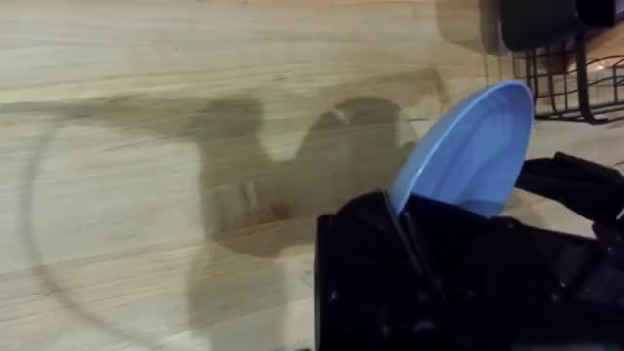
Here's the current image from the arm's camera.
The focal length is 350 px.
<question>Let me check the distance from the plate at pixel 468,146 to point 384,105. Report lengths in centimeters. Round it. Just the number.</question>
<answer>21</answer>
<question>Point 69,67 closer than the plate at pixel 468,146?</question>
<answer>no</answer>
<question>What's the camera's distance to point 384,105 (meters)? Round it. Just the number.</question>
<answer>0.42</answer>
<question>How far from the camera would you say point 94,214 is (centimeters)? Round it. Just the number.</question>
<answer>32</answer>
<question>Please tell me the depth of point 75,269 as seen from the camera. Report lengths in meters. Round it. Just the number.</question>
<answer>0.31</answer>
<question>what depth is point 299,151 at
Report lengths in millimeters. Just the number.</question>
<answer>382</answer>
